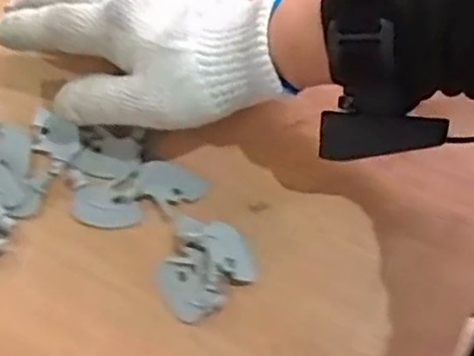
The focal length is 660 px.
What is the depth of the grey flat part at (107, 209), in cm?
40.7
